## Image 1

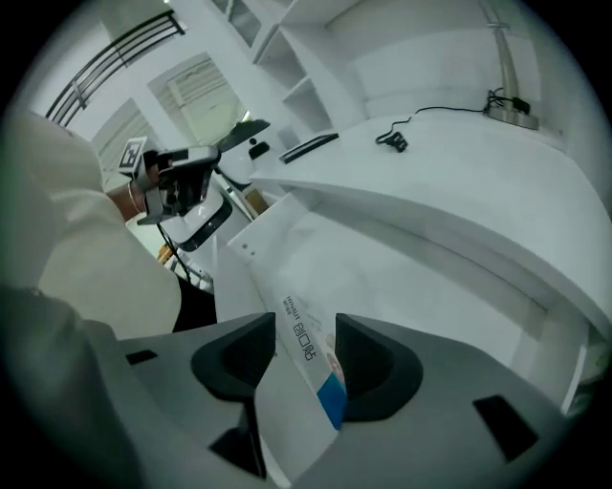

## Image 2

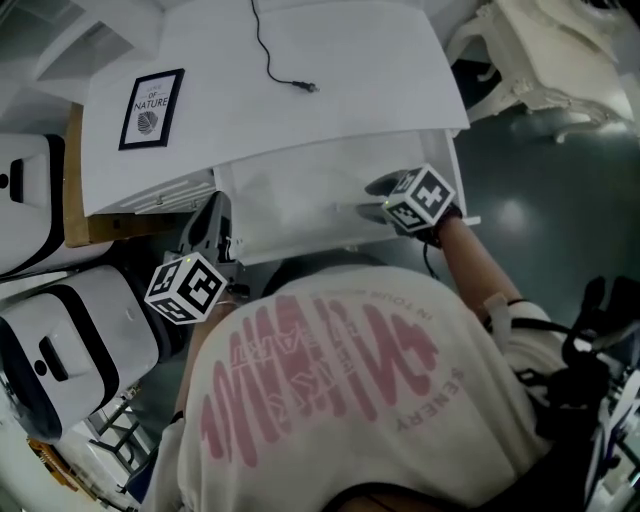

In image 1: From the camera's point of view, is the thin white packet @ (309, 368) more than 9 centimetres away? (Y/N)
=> Y
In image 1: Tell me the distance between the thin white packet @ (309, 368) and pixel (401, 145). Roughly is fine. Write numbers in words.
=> Thirty-four centimetres
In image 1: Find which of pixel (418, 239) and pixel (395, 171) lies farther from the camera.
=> Pixel (418, 239)
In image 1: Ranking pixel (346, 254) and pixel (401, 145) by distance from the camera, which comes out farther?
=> Pixel (346, 254)
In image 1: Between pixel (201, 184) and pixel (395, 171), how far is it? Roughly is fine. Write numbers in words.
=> Thirty-one centimetres
